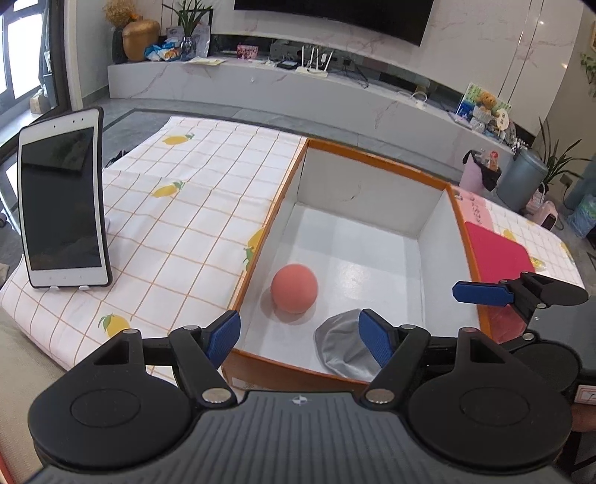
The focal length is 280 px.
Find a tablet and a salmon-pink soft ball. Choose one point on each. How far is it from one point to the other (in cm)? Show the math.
Tablet: pixel (63, 197), depth ≈ 22.4 cm
Salmon-pink soft ball: pixel (294, 287), depth ≈ 27.2 cm
Offset in the image plane ≈ 27.6 cm
Depth offset = 27.2 − 22.4 = 4.8 cm
Total distance = √(offset in the image plane² + depth offset²) = √(27.6² + 4.8²) = 28.0 cm
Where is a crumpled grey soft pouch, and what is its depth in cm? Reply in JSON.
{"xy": [343, 346], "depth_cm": 26.7}
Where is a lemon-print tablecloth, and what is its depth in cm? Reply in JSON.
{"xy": [179, 209], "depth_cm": 37.4}
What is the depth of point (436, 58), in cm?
130.5
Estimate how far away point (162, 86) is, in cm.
154.7
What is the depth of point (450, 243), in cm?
30.5
